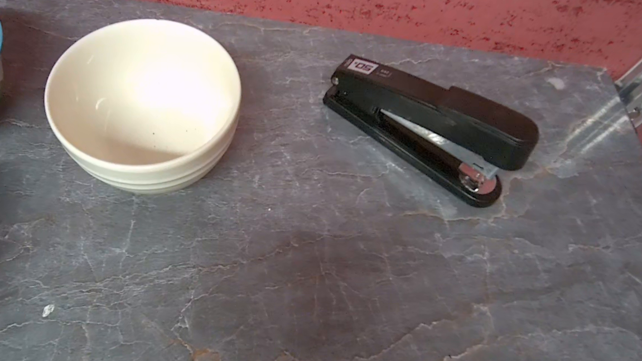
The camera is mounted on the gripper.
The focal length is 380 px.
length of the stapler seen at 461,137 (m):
0.138
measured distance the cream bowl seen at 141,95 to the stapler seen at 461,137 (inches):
8.9
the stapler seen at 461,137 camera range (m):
0.257
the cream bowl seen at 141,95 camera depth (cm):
27.2
